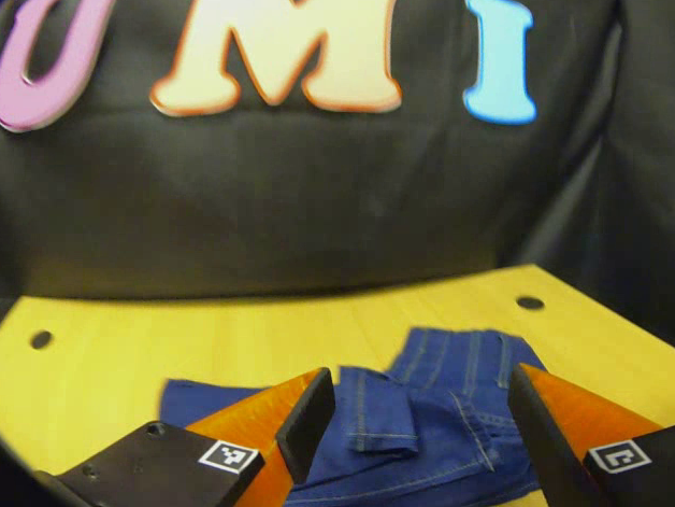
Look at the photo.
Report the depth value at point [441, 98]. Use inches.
18.3 in

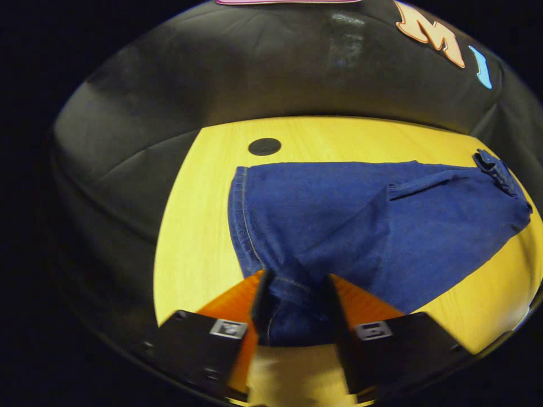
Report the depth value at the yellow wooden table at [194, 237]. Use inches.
7.4 in

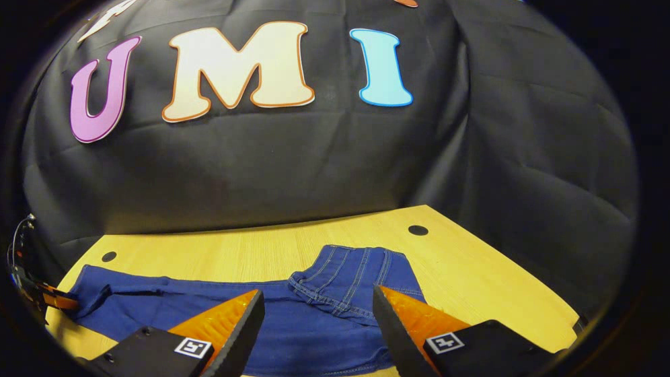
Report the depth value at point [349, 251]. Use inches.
16.0 in

